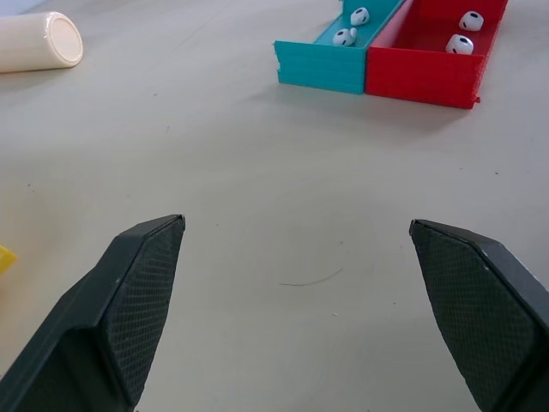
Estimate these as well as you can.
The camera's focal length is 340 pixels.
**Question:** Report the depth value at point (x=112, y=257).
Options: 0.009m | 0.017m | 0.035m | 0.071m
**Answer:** 0.071m

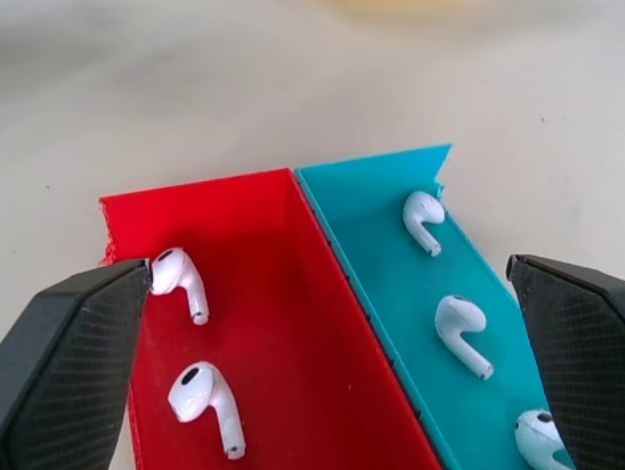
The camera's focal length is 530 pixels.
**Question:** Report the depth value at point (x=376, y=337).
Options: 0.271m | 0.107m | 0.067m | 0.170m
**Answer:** 0.170m

